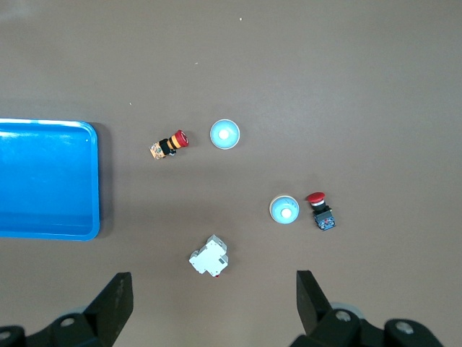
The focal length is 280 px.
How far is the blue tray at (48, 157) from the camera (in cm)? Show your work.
Physical size ≈ 25.8 cm
Edge pixels: (49, 121), (49, 238)
Size in the image = 238 − 121 = 117 px
Depth = focal length × physical size ÷ size in the image = 280 × 25.8 ÷ 117 = 61.7 cm
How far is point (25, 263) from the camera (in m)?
0.663
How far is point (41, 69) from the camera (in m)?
0.601
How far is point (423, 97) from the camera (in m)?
0.583
